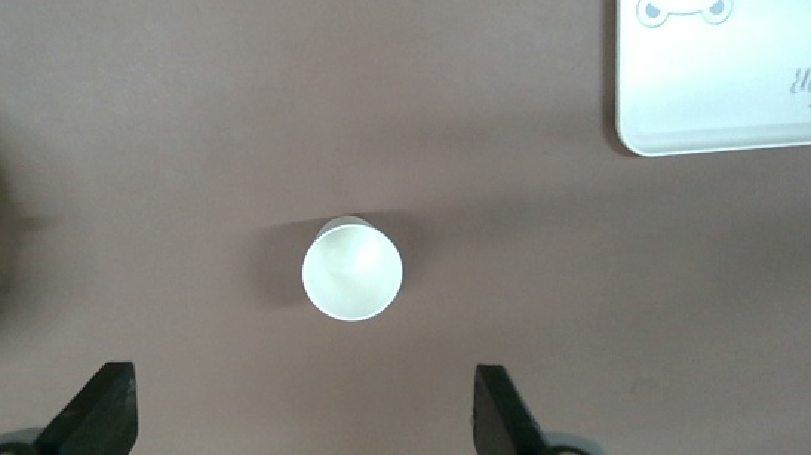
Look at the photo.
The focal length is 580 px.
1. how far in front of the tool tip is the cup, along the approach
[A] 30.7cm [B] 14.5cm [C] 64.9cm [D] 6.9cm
[A] 30.7cm
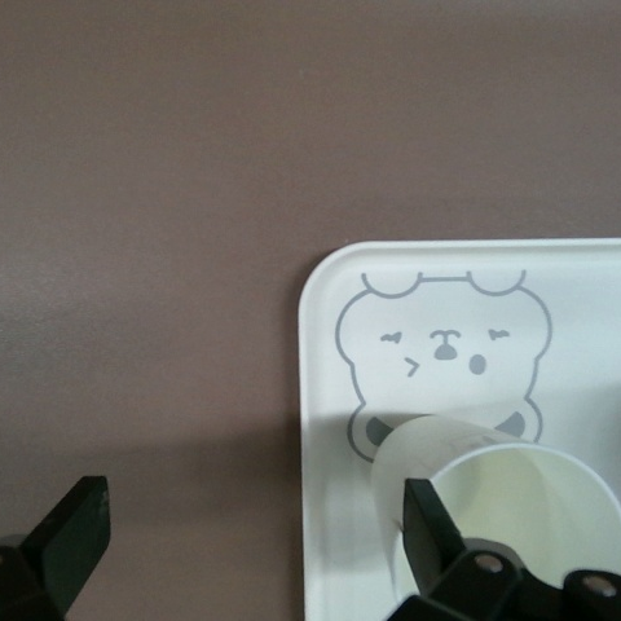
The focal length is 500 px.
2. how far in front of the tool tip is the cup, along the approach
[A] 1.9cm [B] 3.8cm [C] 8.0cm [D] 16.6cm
[B] 3.8cm
